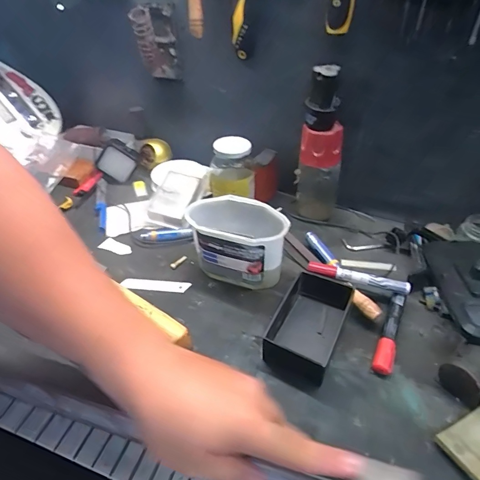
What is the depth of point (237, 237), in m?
0.486
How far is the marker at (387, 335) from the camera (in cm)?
44.9
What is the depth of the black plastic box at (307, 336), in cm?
44.7
